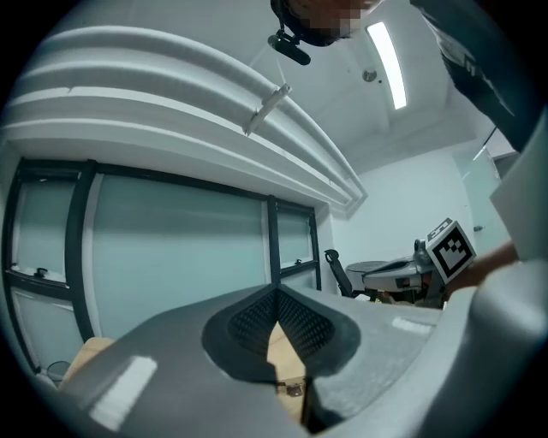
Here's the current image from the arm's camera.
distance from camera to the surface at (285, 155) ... 112.0 centimeters
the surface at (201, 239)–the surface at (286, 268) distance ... 94.6 centimeters
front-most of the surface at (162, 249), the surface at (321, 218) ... the surface at (162, 249)
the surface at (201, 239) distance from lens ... 93.3 centimeters
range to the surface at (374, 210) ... 209.9 centimeters
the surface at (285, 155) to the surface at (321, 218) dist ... 113.6 centimeters
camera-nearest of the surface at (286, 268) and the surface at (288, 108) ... the surface at (288, 108)
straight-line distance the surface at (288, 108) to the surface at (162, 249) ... 122.7 centimeters
